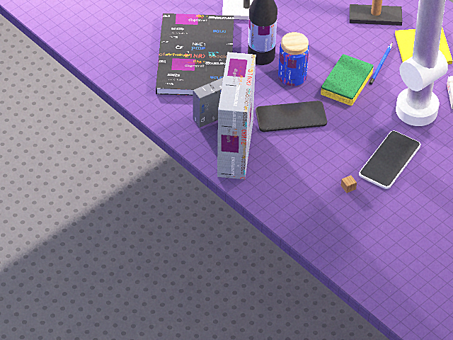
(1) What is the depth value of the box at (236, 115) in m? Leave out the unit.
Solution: 2.78
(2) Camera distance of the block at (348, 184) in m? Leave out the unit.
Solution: 2.89
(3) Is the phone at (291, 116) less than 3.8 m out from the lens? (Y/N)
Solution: Y.
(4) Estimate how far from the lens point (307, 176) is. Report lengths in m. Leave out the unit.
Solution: 2.93
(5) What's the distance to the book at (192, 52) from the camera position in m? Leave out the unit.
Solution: 3.14
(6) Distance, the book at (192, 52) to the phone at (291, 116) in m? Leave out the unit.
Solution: 0.28
